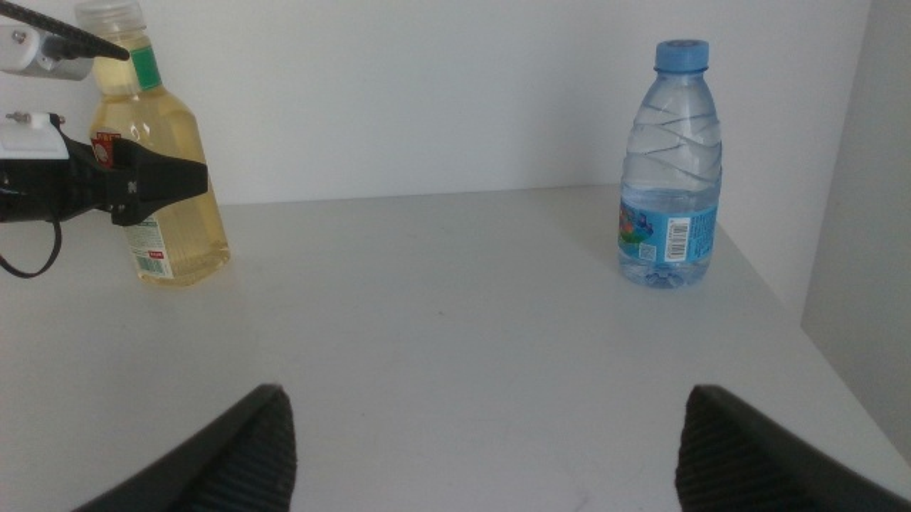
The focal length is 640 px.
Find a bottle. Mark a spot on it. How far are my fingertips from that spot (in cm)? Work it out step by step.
Where the fingertips would meet: pixel (491, 425), depth ≈ 11.9 cm
Bottle: pixel (672, 162), depth ≈ 42.0 cm
Forward = object depth - fingertip depth = 42.0 - 11.9 = 30.1 cm
Right of the fingertips ≈ 13.5 cm
Down from the fingertips ≈ -9.1 cm
Distance = √(forward² + right² + down²) = √(30.1² + 13.5² + (-9.1)²) = 34.2 cm
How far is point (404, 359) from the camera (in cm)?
41.3
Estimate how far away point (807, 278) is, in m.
0.673
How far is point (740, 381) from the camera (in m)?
0.377
